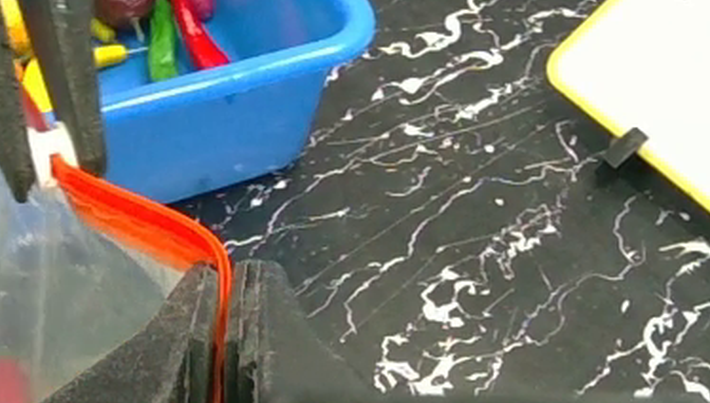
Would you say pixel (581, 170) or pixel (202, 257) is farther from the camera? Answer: pixel (581, 170)
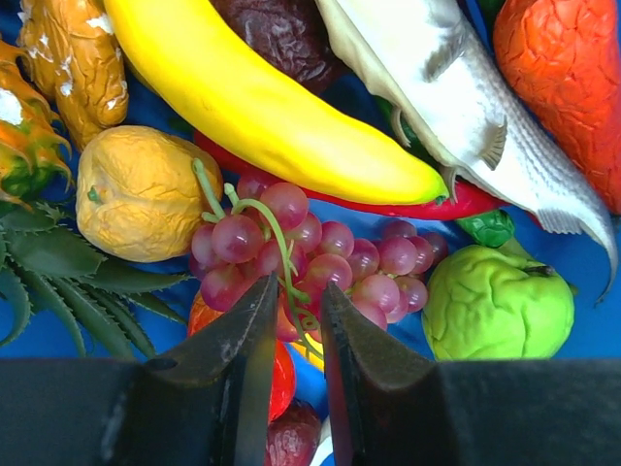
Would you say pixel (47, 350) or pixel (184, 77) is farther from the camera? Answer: pixel (47, 350)
